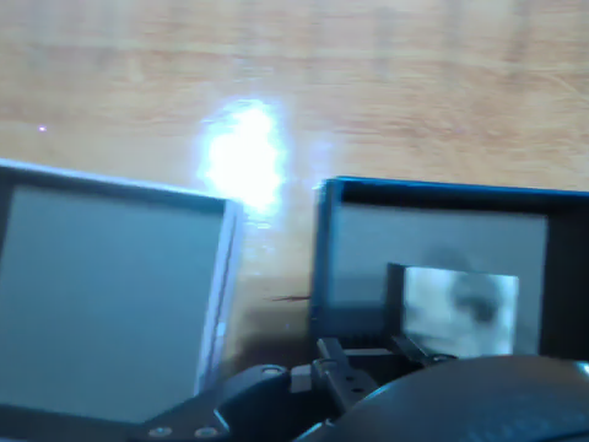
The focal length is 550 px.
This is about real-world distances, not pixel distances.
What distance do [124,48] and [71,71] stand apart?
38mm

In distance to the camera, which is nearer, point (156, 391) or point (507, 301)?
point (507, 301)

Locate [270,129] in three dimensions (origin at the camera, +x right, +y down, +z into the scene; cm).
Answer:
(-1.6, -6.0, 36.5)

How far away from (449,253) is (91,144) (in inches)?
9.56

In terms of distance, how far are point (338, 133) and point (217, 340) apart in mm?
154

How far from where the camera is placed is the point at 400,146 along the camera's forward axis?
1.215 feet

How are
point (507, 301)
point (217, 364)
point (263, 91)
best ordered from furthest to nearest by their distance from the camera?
point (263, 91), point (217, 364), point (507, 301)

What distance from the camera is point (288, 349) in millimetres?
362

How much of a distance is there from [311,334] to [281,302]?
0.03 meters

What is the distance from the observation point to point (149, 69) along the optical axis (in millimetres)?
361

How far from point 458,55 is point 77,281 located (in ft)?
0.95

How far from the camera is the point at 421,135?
1.219 ft

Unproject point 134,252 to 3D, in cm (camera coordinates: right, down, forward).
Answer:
(-10.2, 2.0, 35.1)

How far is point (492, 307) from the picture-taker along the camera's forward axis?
30.0 centimetres

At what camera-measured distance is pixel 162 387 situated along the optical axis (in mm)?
349

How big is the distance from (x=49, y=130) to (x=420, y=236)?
0.25 m

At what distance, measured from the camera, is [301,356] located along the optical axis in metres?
0.36

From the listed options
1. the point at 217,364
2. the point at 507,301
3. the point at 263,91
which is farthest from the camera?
the point at 263,91

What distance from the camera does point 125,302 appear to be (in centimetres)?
34.9

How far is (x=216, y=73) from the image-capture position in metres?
0.36

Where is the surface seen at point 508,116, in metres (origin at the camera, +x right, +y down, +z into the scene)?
(0.141, -0.069, 0.376)

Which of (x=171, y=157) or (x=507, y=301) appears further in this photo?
(x=171, y=157)

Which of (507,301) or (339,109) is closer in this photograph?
(507,301)
